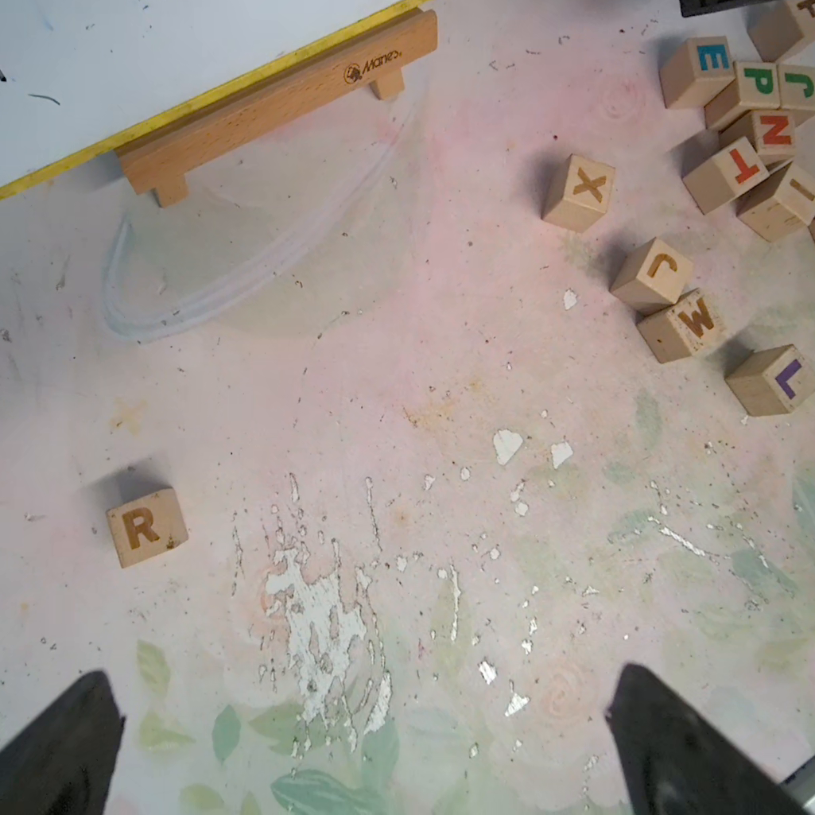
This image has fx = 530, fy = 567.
- Where would the small light-wood letter cube at [658, 269] land, top or bottom, once the image is given a quarter-turn counterclockwise?
- Top
- A pointer held at the light-wood letter block at [149, 528] should indicate the small light-wood letter cube at [658, 269]. Which way in the image does it aim horizontally, right or left?
- Right
- If you cut the picture in two and binned the half without the light-wood letter block at [149, 528], which half, right or left, did you bin?
- Right
